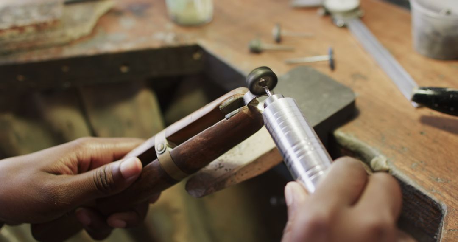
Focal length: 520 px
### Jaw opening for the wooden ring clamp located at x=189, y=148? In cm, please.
4cm.

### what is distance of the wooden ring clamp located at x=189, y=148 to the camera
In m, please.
0.35m.

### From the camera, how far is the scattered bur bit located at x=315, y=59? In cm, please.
49cm.

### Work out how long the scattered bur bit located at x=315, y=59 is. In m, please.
0.05m.

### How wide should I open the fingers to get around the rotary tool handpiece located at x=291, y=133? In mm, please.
23mm.

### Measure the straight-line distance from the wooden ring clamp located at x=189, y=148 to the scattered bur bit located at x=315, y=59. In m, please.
0.19m.

